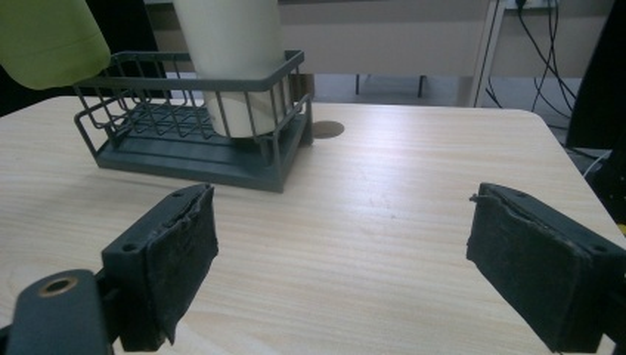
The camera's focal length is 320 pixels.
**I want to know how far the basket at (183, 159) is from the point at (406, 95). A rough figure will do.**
approximately 205 cm

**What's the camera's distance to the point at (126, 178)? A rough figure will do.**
approximately 34 cm

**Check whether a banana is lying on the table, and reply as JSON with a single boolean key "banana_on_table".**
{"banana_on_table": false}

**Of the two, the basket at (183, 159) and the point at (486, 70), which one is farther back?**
the point at (486, 70)

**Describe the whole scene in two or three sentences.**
A light wood-grain table holds a dark grey wire rack with a whitish cylindrical container in it, and a rounded green container is at the upper left. Two dark gripper jaws with worn padding reach in from the lower left and right. Behind the table are a pale partition and some hanging black cables.

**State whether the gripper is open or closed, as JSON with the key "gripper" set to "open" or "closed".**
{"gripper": "open"}

